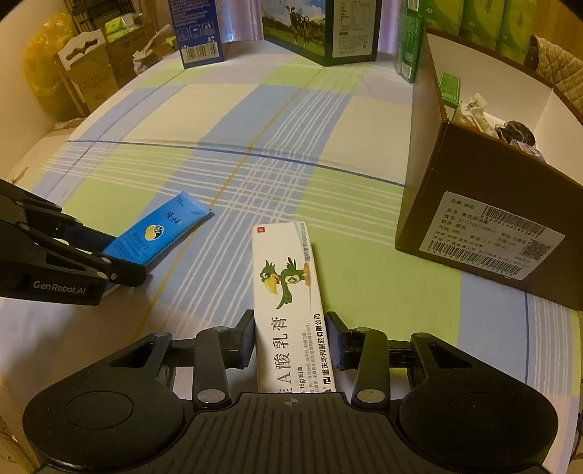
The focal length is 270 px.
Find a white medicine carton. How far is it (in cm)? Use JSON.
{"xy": [294, 361], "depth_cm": 12.2}
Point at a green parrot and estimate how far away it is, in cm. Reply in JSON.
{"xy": [290, 275], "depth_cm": 14.9}
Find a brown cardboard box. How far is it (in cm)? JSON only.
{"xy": [517, 206], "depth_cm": 12.1}
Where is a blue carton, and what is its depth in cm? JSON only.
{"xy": [203, 38], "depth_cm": 40.3}
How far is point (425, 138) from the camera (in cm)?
15.8
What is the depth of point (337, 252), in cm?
20.9
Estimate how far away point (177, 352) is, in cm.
8.7
